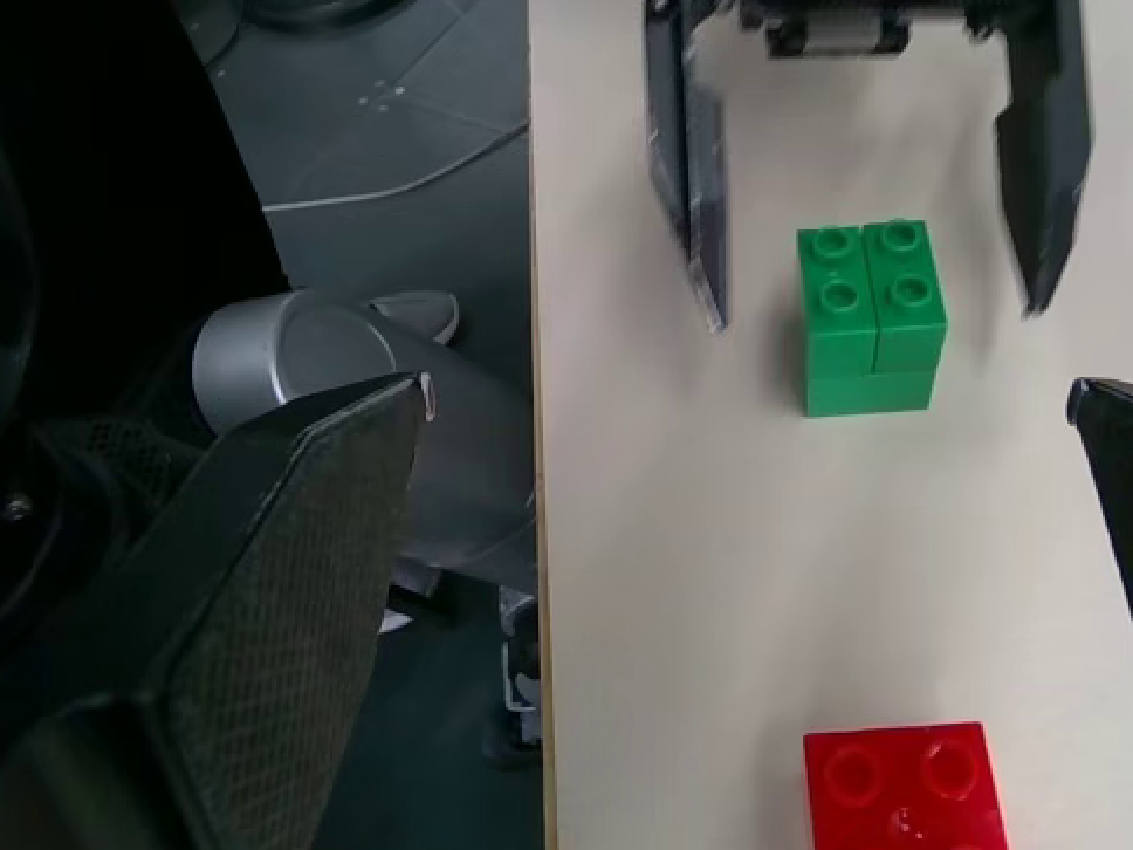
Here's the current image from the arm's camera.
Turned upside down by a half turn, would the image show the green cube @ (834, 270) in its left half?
yes
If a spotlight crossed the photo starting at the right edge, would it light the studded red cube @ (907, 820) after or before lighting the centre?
before
